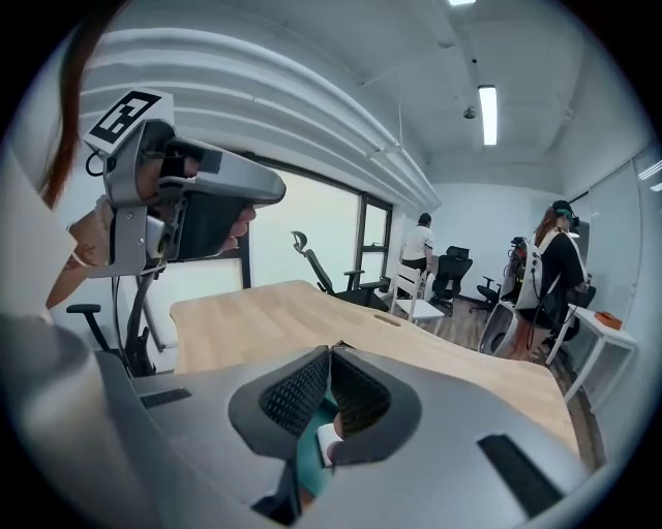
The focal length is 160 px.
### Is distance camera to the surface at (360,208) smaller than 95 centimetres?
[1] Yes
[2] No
[2]

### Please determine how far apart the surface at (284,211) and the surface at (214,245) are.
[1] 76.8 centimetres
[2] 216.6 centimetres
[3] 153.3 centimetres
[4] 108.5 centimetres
[3]

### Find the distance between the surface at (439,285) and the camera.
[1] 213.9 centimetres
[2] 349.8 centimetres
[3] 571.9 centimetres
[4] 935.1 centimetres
[1]

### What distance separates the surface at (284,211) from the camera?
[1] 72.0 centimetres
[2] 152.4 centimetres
[2]

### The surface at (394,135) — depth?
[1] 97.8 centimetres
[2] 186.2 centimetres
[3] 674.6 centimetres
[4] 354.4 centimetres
[2]

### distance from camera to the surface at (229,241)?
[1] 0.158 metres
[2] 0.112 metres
[1]

